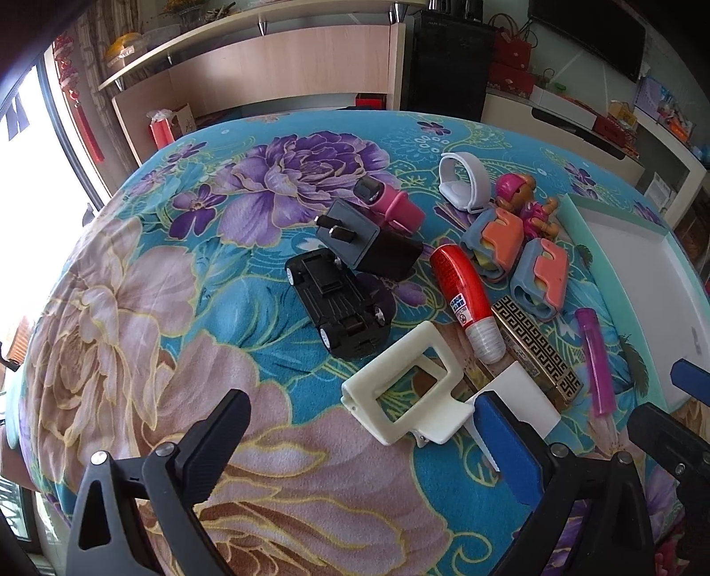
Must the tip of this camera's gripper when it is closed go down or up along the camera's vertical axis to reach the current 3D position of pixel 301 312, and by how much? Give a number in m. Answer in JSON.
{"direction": "up", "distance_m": 0.035}

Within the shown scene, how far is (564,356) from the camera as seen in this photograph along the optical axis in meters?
0.146

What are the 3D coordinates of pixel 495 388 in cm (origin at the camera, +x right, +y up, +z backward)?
(6.5, -3.6, -11.6)

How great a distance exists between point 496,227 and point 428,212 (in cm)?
6.0

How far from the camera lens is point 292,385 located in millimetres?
140

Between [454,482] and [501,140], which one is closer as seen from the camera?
[454,482]

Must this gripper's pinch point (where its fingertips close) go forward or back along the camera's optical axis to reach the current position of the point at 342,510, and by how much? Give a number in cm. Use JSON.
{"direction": "back", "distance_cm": 2.4}

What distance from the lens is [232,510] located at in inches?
4.05

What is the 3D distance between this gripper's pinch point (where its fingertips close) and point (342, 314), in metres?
0.035

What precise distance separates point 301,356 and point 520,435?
0.115m

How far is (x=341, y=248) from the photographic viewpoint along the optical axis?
138 millimetres

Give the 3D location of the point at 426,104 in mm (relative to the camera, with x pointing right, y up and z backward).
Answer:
(302, 950, -951)

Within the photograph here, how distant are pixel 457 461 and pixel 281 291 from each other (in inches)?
5.70

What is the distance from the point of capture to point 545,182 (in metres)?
0.259

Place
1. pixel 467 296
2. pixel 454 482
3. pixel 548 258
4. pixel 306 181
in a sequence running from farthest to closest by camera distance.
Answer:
1. pixel 306 181
2. pixel 548 258
3. pixel 467 296
4. pixel 454 482

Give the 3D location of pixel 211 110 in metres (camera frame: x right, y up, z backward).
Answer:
(-0.845, 1.152, -1.056)

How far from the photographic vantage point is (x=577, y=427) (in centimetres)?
12.0

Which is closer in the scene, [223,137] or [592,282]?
[592,282]

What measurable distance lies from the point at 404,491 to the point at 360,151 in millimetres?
313

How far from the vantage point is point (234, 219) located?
0.211 m

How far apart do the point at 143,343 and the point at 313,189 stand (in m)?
0.193

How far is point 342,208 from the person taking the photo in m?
0.139

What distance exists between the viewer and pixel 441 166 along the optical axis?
0.223 meters

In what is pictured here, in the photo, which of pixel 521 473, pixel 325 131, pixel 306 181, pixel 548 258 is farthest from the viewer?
pixel 325 131

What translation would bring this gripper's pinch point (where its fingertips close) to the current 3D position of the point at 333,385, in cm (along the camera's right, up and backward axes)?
(-1.4, -0.3, -0.8)

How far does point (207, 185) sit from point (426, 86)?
1.161 meters

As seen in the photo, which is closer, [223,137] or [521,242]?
[521,242]
